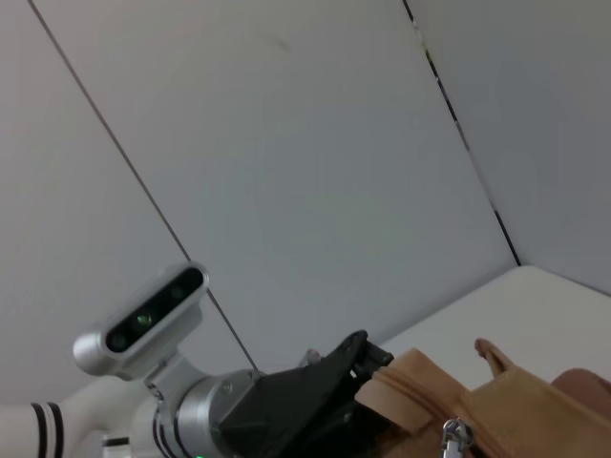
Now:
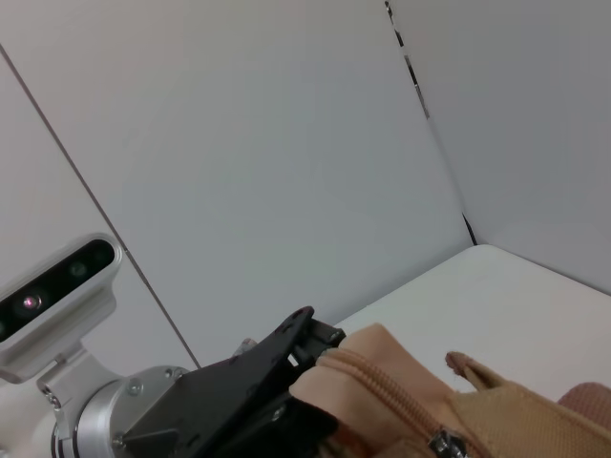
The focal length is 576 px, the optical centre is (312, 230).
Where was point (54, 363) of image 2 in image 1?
[157, 365]
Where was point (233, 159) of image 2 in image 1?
[290, 194]
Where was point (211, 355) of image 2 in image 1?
[274, 371]
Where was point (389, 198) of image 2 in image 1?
[434, 224]
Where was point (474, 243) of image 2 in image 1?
[518, 264]
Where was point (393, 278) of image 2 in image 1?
[441, 298]
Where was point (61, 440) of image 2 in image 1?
[162, 425]
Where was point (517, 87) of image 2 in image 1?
[546, 122]
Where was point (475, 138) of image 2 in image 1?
[512, 167]
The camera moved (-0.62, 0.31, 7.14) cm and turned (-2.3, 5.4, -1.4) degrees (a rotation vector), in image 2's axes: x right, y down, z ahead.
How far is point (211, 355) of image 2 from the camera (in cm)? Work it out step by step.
Match in image 1: (274, 371)
Lens distortion: small
Corrected for the turn = (274, 371) rotated by (2.3, -5.4, 1.4) degrees = (216, 346)
Shift in y = 346 − 355 = -9 px, too small to triangulate
Estimated depth ≈ 73.8 cm
